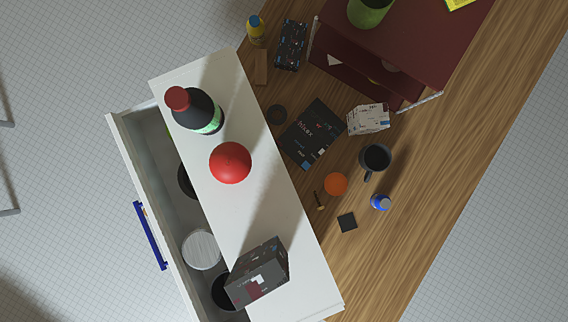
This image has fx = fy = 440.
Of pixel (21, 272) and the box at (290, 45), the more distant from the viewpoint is pixel (21, 272).
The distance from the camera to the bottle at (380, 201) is 122 centimetres.
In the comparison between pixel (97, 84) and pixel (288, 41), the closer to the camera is pixel (288, 41).
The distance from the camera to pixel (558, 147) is 196 centimetres.
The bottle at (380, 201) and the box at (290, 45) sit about 51 centimetres from each other.
